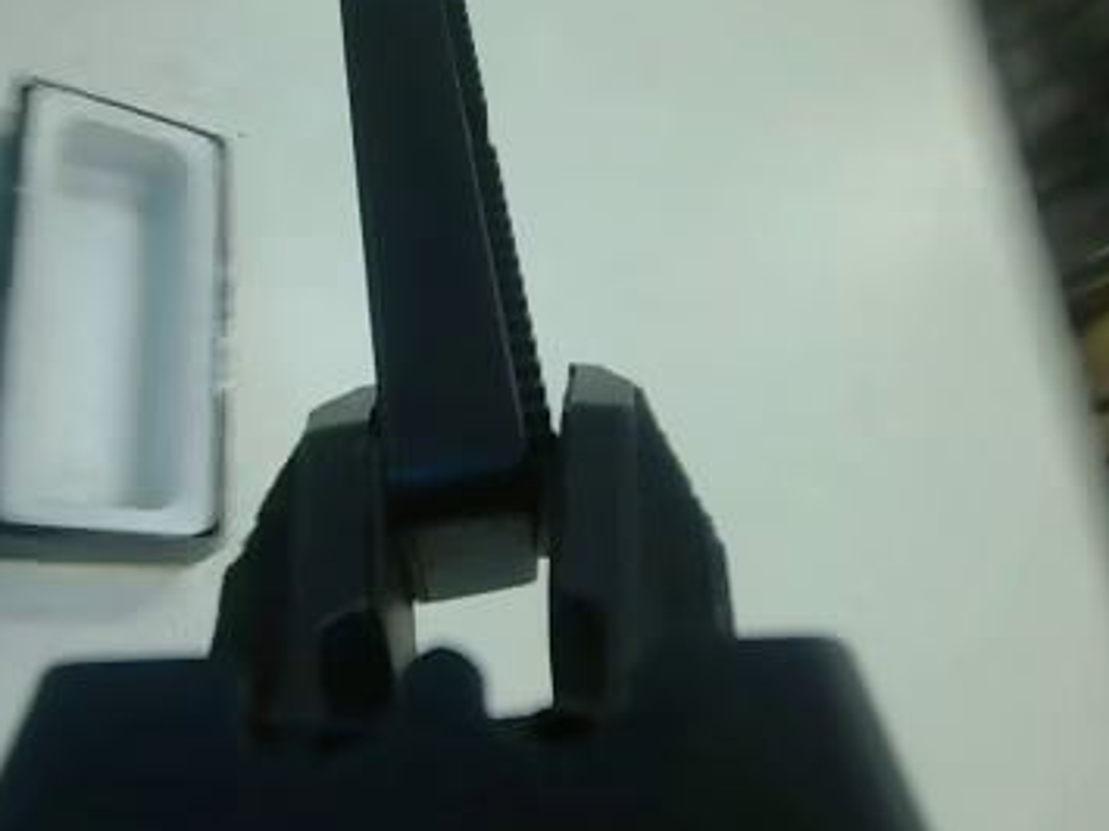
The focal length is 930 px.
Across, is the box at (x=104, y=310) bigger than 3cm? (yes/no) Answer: yes
